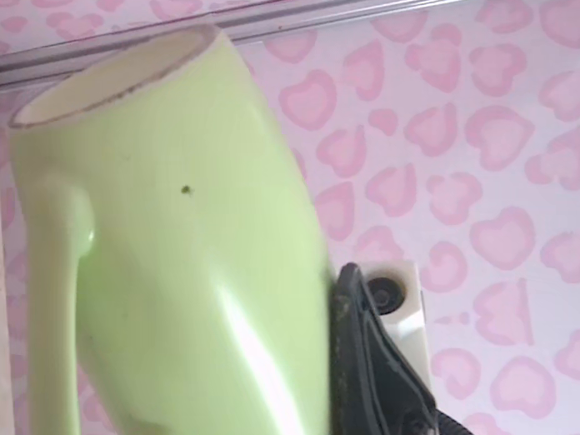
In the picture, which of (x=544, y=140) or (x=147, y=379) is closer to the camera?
(x=147, y=379)

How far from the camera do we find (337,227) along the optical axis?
0.73 meters

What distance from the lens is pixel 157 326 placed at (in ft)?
0.41

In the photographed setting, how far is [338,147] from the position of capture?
74.8 cm

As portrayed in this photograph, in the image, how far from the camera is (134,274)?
0.12 m

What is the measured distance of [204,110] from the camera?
0.411 feet

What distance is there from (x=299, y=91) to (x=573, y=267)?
384 millimetres

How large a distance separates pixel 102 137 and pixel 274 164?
42 mm

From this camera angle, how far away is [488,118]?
0.76 m

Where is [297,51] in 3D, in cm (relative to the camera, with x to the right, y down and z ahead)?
(0.3, -19.7, 76.3)

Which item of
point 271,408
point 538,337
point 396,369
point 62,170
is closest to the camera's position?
point 62,170

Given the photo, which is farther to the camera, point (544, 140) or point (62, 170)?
point (544, 140)

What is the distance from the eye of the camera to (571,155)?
751 millimetres

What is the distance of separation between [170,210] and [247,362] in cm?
4.0

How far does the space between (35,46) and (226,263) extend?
0.71 metres

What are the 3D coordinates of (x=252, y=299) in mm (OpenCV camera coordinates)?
(-9, 19, 133)

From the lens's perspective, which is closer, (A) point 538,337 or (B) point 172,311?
(B) point 172,311

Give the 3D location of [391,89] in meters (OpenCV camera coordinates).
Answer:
(0.119, -0.145, 0.758)

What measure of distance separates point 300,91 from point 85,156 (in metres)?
0.66

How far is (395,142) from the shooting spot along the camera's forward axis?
2.460 ft

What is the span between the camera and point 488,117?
755 mm

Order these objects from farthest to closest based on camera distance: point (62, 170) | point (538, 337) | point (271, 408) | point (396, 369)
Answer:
point (538, 337) → point (396, 369) → point (271, 408) → point (62, 170)

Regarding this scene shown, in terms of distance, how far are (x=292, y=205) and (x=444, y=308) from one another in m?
0.62
